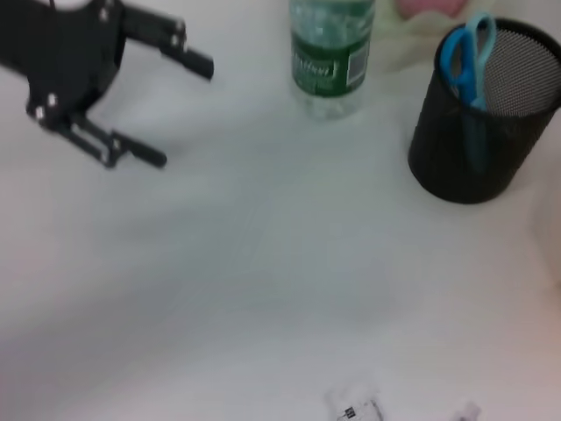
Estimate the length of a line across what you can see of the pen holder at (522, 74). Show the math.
Real size: about 12.6 cm
Opposite edges: (464, 203), (514, 21)
Apparent size = sqrt((514 - 464)^2 + (203 - 21)^2) = 189 px
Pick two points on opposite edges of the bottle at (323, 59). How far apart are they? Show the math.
Real size: about 5.6 cm
Opposite edges: (292, 59), (367, 59)
Apparent size = 367 - 292 = 75 px
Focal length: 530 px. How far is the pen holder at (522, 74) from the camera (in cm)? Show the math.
Depth = focal length * real size / apparent size = 530 * 12.6 / 189 = 35.3 cm
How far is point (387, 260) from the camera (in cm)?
37.3
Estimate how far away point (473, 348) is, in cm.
34.3
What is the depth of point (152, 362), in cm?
34.2
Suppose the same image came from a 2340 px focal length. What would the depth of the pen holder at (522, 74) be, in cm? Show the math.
Depth = focal length * real size / apparent size = 2340 * 12.6 / 189 = 156.0 cm
